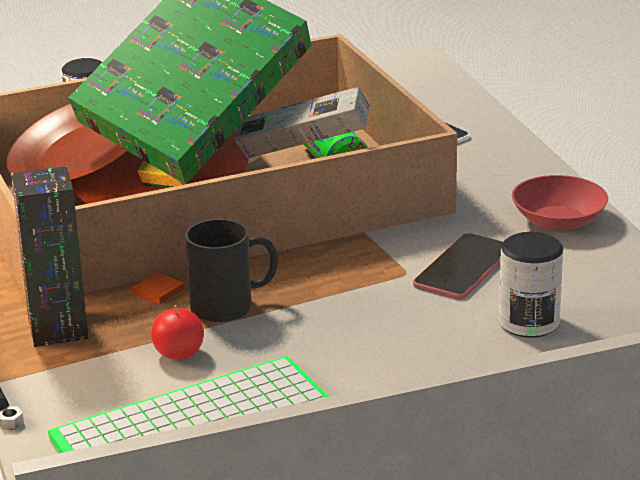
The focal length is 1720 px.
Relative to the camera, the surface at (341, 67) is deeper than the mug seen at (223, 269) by 0.55m.
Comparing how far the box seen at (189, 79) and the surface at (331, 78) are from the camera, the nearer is the box seen at (189, 79).
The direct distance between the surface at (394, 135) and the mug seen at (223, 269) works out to 0.50m.
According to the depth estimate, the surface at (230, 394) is 1.96m from the camera.
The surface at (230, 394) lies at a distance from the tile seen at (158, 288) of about 0.28m.
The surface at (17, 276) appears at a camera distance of 2.22m.
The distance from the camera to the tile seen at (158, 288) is 2.19m.
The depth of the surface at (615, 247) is 2.28m.
